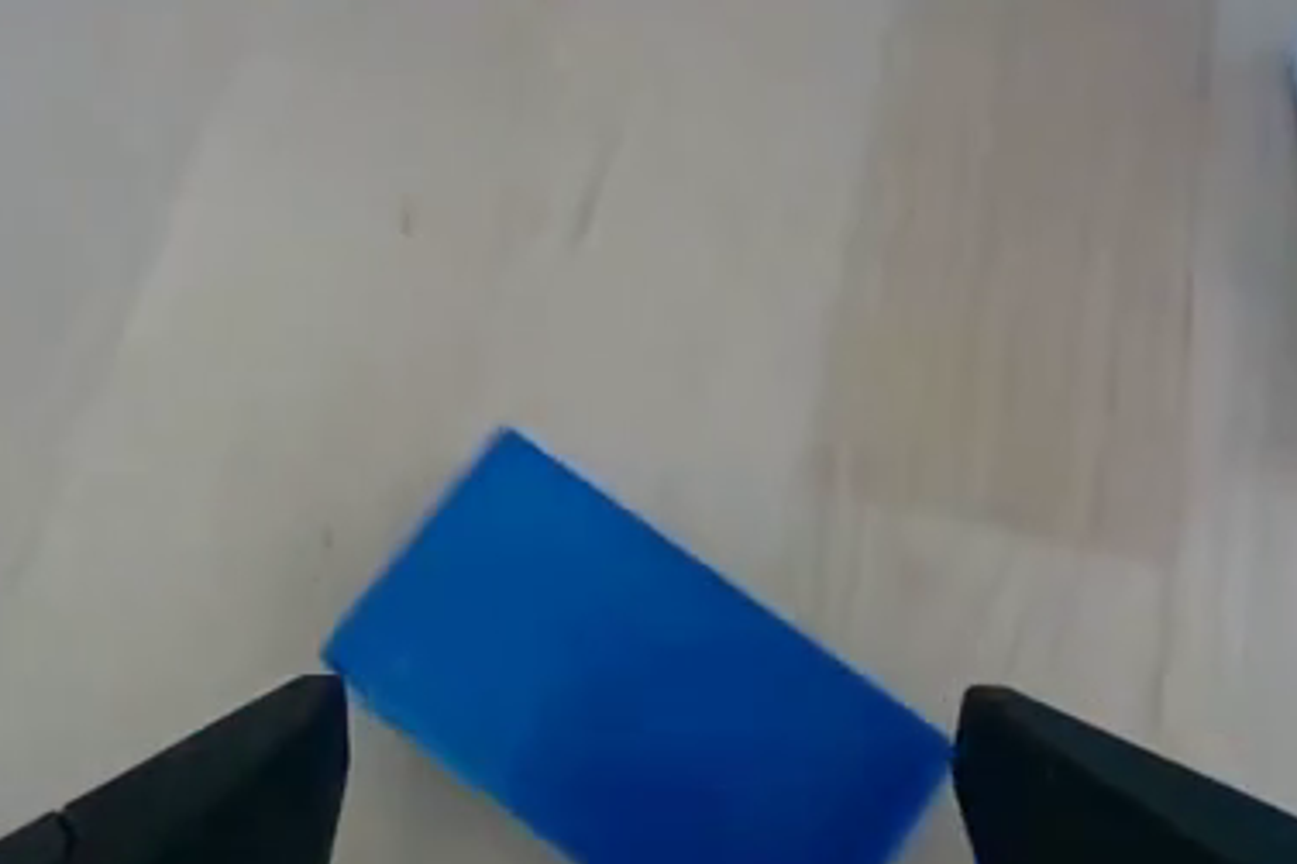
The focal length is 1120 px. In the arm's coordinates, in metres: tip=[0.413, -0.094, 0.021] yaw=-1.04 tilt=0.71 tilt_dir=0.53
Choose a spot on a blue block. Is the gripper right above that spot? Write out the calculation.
Blue block: at (614, 693)
Spot straight below the gripper: (640, 745)
Gap right in the image ≈ -0.003 m
Gap up in the image ≈ 0.005 m
Image right, in the arm's axes = (cos(yaw), sin(yaw)) = (cos(-1.04), sin(-1.04)) = (0.506, -0.862)
Image up, in the arm's axes = (-sin(yaw), cos(yaw)) = (0.862, 0.506)
Move = gap right * image right + gap up * image up = -0.003 * (0.506, -0.862) + 0.005 * (0.862, 0.506) = (0.003, 0.005) m
Goal = tip + move = (0.413, -0.094) + (0.003, 0.005) = (0.416, -0.089) m
Distance to move = sqrt(0.003^2 + 0.005^2) = 0.006 m
Lined up (within 0.02 m)? 0.006 < 0.02, so yes
